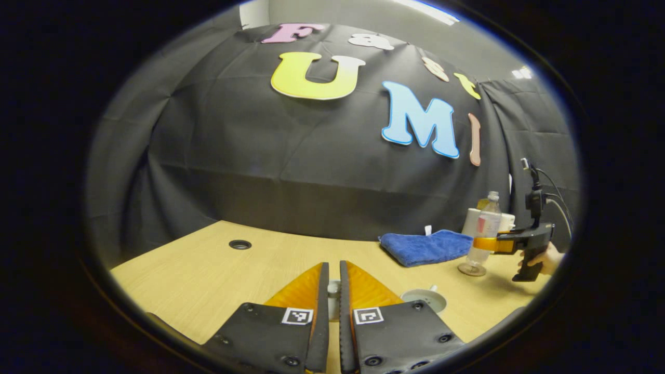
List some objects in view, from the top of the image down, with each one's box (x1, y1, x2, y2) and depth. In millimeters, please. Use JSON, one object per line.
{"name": "yellow letter", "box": [271, 52, 365, 100], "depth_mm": 456}
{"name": "blue letter", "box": [382, 81, 459, 158], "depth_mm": 535}
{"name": "blue towel", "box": [379, 230, 473, 267], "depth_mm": 438}

